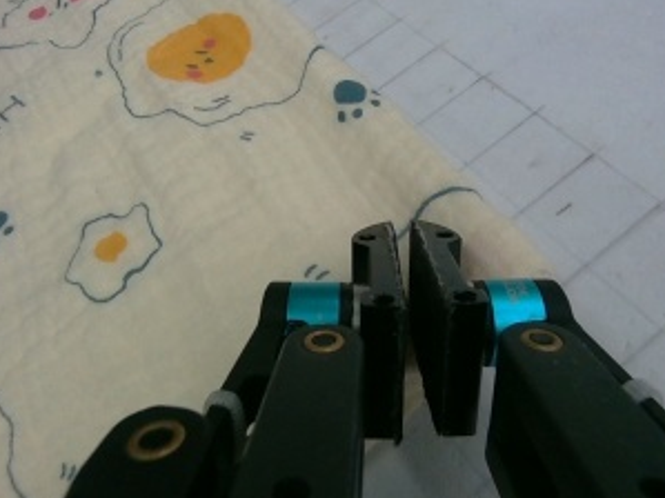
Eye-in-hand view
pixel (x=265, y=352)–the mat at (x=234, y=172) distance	82 mm
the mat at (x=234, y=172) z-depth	144 mm
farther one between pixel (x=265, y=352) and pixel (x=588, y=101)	Pixel (x=588, y=101)
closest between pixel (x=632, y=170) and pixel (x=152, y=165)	Pixel (x=632, y=170)
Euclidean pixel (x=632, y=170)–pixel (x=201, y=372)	115 mm
